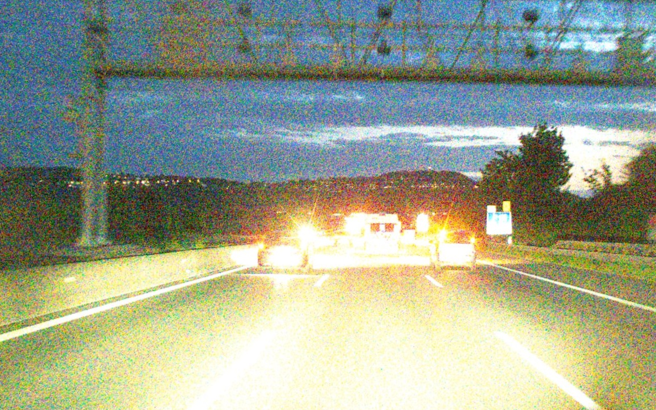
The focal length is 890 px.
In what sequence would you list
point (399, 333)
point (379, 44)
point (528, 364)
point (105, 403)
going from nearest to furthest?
1. point (105, 403)
2. point (528, 364)
3. point (399, 333)
4. point (379, 44)

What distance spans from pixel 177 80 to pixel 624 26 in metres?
11.7

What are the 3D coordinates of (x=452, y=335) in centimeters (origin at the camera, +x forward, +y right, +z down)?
(1332, 188, 187)

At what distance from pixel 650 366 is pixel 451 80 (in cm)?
1438

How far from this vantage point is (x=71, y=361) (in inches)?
407

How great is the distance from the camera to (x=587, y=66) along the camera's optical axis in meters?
22.2

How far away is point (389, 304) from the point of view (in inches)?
740

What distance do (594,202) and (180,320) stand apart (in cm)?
5287

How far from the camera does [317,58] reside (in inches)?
940

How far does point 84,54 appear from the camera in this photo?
22686 millimetres

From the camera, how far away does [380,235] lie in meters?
50.5

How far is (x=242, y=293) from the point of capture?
21662 mm

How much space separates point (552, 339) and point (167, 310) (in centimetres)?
746

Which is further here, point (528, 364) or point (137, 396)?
point (528, 364)

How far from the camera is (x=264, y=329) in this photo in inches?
550

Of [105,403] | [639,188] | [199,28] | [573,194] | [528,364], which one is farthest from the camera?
[573,194]

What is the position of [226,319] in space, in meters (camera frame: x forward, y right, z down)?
(15.51, -1.74, 1.88)

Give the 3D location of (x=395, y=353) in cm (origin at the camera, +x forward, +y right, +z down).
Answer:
(1129, 86, 180)

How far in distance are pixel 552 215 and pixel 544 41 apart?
5500 cm

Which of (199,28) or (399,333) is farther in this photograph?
(199,28)

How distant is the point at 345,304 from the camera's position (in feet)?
61.3

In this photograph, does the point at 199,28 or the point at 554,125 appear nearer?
the point at 199,28

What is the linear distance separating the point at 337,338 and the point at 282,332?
3.42 ft
